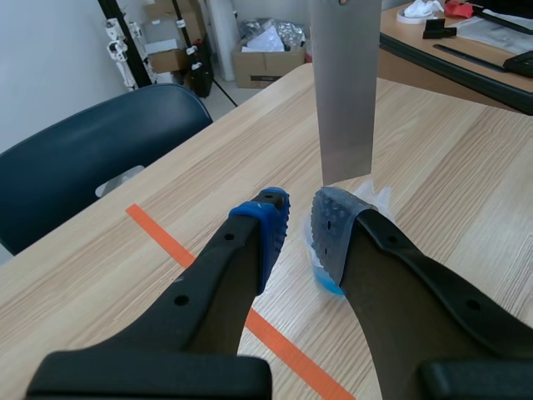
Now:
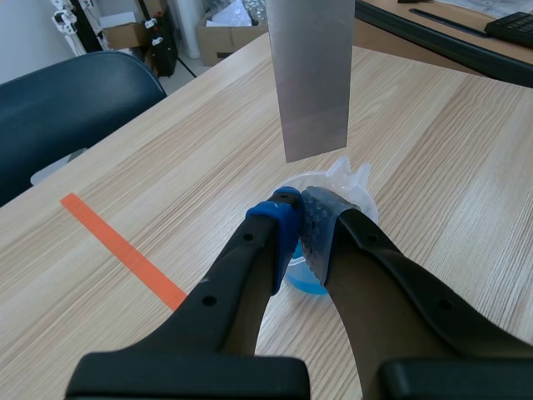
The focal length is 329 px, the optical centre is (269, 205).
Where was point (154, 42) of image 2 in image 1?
[193, 67]
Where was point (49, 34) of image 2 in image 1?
[103, 62]
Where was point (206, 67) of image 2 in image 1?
[240, 89]
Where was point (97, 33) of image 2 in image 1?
[143, 59]
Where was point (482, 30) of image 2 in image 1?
[501, 65]
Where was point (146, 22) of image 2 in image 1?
[188, 49]
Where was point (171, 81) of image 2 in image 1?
[207, 102]
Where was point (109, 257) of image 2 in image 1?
[167, 258]
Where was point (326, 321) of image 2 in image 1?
[351, 317]
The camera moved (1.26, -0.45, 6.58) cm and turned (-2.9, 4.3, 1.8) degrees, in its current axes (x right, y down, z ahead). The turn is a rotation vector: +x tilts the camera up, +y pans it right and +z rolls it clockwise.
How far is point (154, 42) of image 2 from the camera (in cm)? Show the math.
Match in image 1: (193, 67)
Lens distortion: small
With the camera's turn undone = (193, 67) rotated by (2.9, -4.3, -1.8) degrees = (160, 47)
Parallax in x = 160 - 154 = 6 px, too small to triangulate
Estimated depth: about 186.7 cm
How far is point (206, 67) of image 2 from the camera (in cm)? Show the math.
Match in image 1: (240, 89)
Lens distortion: small
With the camera's turn undone = (240, 89) rotated by (2.9, -4.3, -1.8) degrees = (210, 70)
Parallax in x = 210 - 206 = 4 px, too small to triangulate
Estimated depth: about 212.9 cm
